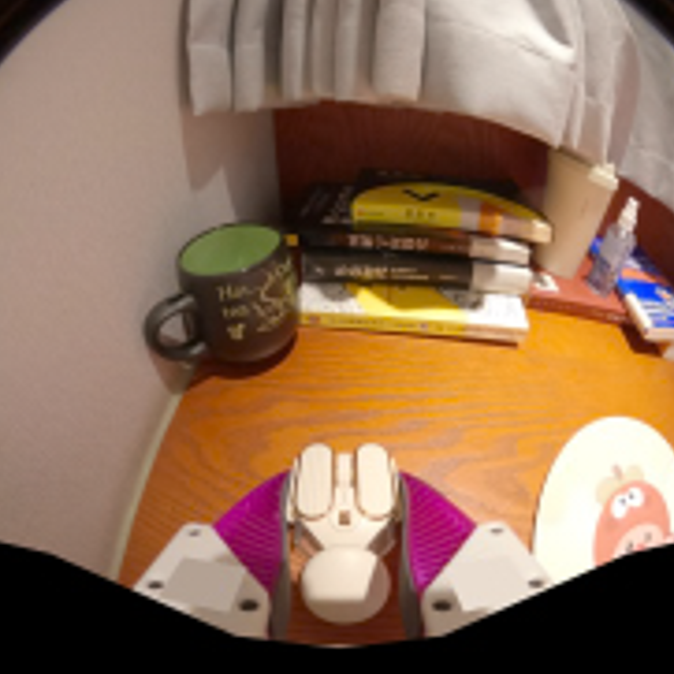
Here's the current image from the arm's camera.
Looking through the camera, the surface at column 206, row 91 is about 18.3 cm away.
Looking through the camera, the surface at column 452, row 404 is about 24.0 cm away.
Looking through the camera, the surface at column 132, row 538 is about 16.1 cm away.
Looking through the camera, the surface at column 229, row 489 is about 19.5 cm away.
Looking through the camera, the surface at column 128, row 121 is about 13.6 cm away.
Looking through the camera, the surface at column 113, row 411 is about 17.2 cm away.
